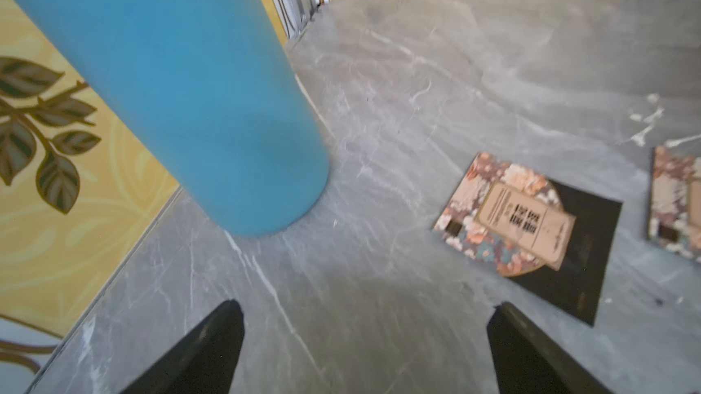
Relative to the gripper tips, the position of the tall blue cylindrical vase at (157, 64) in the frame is higher.
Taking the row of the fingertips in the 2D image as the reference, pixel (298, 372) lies below it.
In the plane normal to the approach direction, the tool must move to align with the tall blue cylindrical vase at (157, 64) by 8.0 cm left and 7.2 cm up.
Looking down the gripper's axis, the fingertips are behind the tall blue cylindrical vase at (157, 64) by 4.9 cm.
